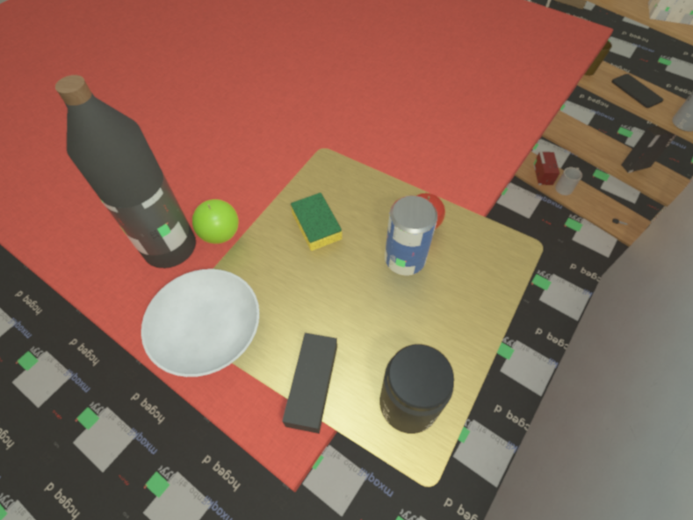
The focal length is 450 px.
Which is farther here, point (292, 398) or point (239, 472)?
point (239, 472)

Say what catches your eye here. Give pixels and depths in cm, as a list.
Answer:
- bottle [125, 176]: 54.8 cm
- bowl [200, 322]: 66.5 cm
- sponge [316, 221]: 73.0 cm
- jar [415, 388]: 49.2 cm

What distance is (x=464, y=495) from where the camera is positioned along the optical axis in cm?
127.0

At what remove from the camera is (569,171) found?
180.4cm

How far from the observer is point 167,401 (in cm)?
141.3

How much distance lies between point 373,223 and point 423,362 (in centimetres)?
31.4

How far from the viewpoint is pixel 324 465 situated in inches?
51.69

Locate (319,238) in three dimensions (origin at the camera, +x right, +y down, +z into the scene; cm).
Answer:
(-4.3, -3.4, 71.4)

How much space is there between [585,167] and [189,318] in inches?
72.10

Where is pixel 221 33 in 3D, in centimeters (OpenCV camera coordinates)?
(-29.3, -53.2, 105.9)

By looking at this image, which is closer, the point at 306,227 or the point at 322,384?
the point at 322,384

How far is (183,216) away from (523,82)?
0.749m

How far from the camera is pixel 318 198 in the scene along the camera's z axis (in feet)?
2.482

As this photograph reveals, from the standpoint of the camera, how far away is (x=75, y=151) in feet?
1.700

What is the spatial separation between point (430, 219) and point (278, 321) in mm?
267

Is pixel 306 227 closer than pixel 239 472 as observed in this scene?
Yes

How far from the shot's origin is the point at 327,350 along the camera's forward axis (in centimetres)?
61.0

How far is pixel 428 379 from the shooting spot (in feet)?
1.631
